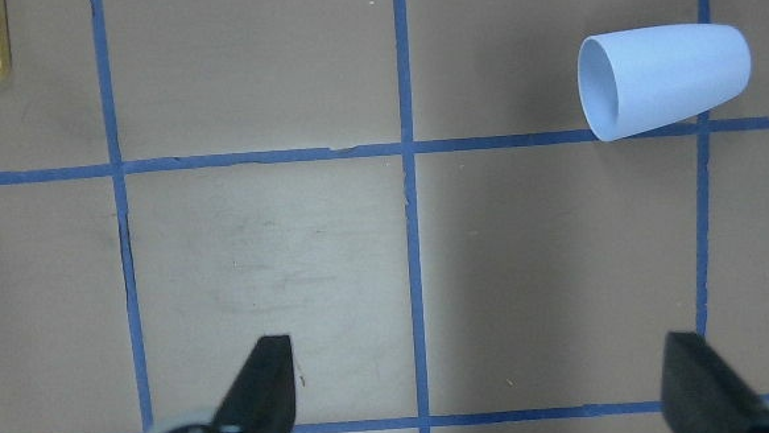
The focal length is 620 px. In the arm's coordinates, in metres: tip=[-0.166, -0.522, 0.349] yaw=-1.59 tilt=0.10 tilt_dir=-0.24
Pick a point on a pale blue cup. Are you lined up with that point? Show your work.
Pale blue cup: pixel (652, 78)
Going straight down, the gripper lands at: (448, 194)
Error right in the image ≈ 0.143 m
Error up in the image ≈ 0.088 m
Image right, in the arm's axes = (cos(yaw), sin(yaw)) = (cos(-1.59), sin(-1.59)) = (-0.019, -1.000)
Image up, in the arm's axes = (-sin(yaw), cos(yaw)) = (1.000, -0.019)
Move = error right × image right + error up × image up = 0.143 × (-0.019, -1.000) + 0.088 × (1.000, -0.019) = (0.085, -0.145) m
Target = tip + move = (-0.166, -0.522) + (0.085, -0.145) = (-0.081, -0.667) m
Distance to move = √(0.085² + (-0.145)²) = 0.168 m
Lined up (within 0.02 m)? 0.168 ≥ 0.02, so no
